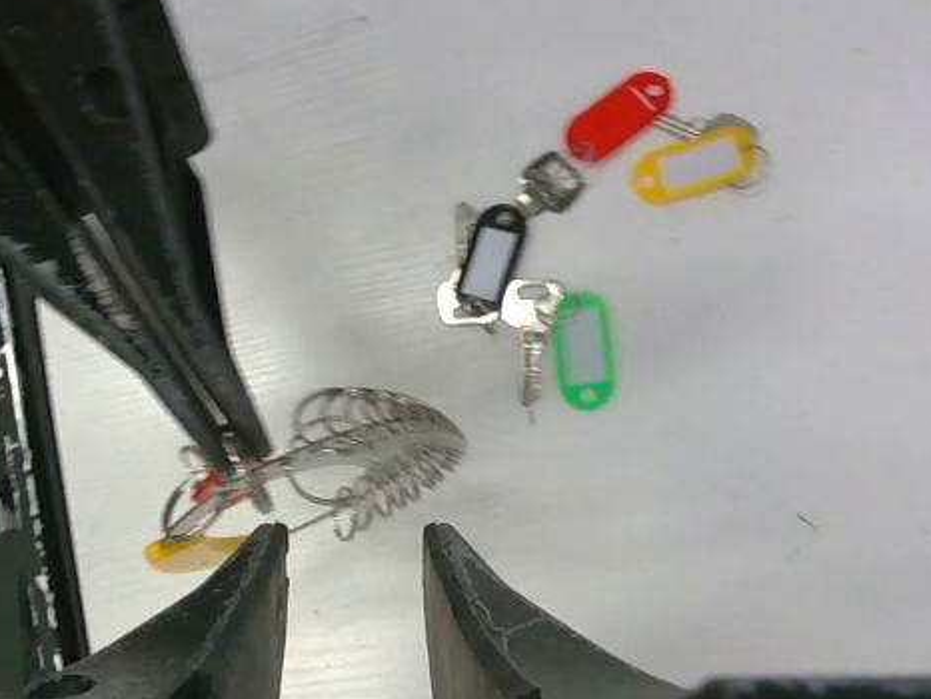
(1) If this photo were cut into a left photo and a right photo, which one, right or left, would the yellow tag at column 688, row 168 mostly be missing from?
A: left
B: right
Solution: A: left
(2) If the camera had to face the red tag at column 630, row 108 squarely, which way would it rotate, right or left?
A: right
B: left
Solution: A: right
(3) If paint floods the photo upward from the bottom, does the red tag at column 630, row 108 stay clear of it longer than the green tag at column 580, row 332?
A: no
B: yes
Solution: B: yes
